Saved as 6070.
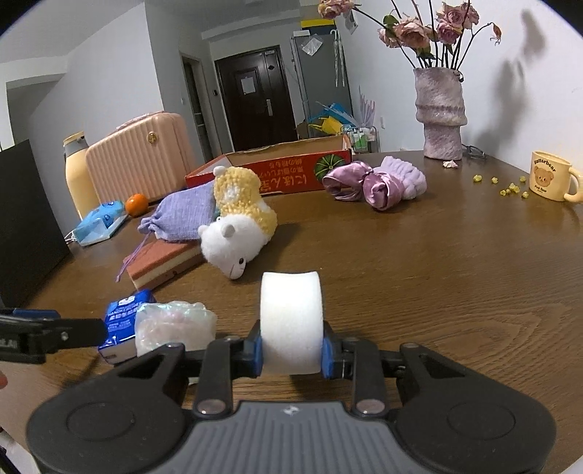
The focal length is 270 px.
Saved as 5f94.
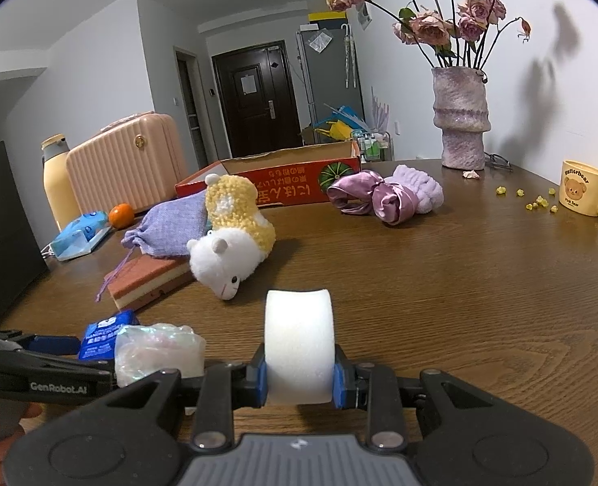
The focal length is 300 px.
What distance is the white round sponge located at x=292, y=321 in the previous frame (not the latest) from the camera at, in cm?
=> 11.6 cm
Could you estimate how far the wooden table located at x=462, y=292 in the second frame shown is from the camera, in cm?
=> 23.5 cm
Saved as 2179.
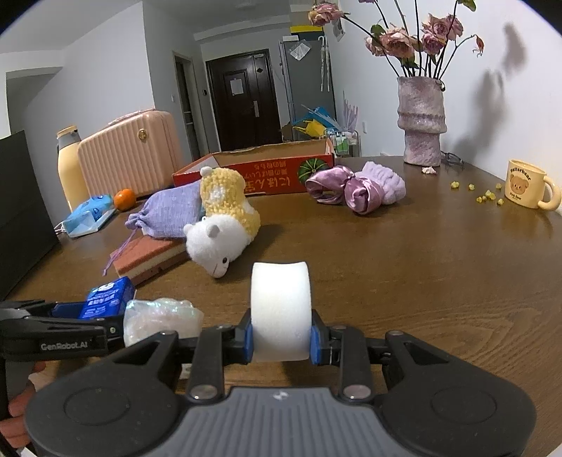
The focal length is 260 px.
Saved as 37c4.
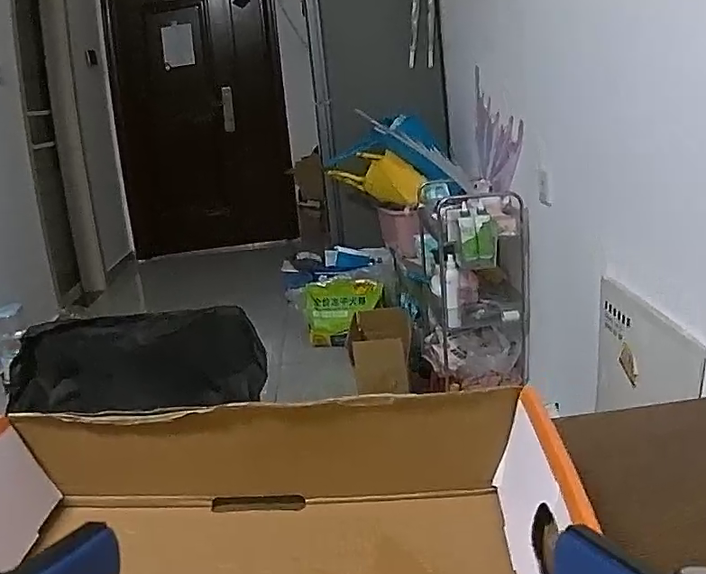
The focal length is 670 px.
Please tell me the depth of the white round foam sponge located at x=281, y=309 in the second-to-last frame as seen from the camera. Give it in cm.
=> 11.6 cm
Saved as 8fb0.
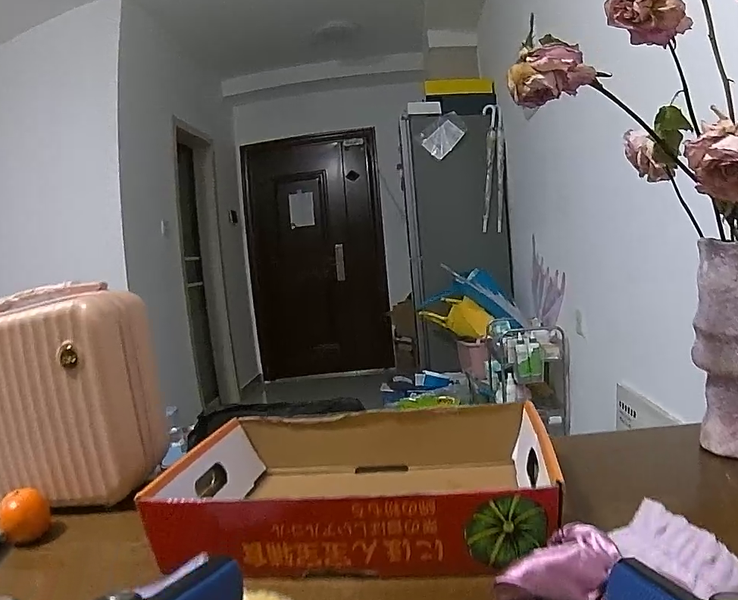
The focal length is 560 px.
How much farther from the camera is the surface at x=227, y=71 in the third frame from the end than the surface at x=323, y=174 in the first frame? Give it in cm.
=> 340.6 cm
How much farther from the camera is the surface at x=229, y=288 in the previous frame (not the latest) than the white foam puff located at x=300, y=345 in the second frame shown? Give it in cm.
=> 359.5 cm
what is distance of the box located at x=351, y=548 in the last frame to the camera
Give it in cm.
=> 37.7 cm
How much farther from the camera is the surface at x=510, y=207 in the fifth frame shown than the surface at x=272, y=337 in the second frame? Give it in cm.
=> 289.9 cm
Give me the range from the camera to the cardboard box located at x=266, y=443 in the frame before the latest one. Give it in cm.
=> 38.4 cm
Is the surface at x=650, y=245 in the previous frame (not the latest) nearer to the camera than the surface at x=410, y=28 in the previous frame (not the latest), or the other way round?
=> The surface at x=650, y=245 in the previous frame (not the latest)
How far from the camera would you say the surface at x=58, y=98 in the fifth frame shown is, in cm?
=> 266.4 cm
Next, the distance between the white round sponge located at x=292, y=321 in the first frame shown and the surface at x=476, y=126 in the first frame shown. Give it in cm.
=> 91.2 cm
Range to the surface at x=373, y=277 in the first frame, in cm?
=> 25.1 cm
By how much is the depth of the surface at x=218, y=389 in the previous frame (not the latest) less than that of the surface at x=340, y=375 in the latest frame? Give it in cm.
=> 386.9 cm
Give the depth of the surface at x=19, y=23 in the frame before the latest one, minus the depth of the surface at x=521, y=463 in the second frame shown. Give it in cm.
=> 308.6 cm
